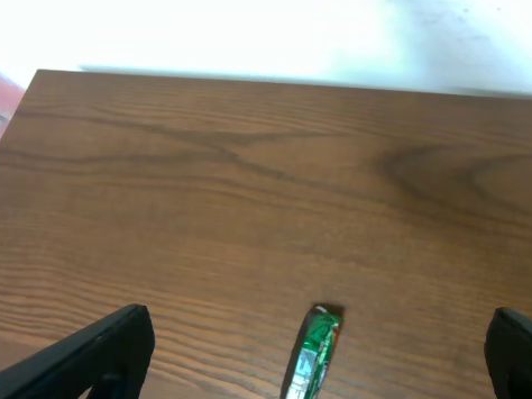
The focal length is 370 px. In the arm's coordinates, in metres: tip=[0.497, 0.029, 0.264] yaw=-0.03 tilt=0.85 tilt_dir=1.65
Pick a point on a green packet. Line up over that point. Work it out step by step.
Green packet: at (313, 356)
Going straight down, the gripper lands at: (350, 340)
Error right in the picture: about -0.032 m
Error up in the picture: about -0.014 m
Picture right, in the arm's axes = (cos(yaw), sin(yaw)) = (cos(-0.03), sin(-0.03)) = (1.000, -0.030)
Picture up, in the arm's axes = (-sin(yaw), cos(yaw)) = (0.030, 1.000)
Move = error right * picture right + error up * picture up = -0.032 * (1.000, -0.030) + (-0.014) * (0.030, 1.000) = (-0.032, -0.013) m
Goal = tip + move = (0.497, 0.029) + (-0.032, -0.013) = (0.465, 0.016) m
Distance to move = sqrt((-0.032)^2 + (-0.013)^2) = 0.035 m
Lined up before moving (within 0.02 m)? 0.035 >= 0.02, so no
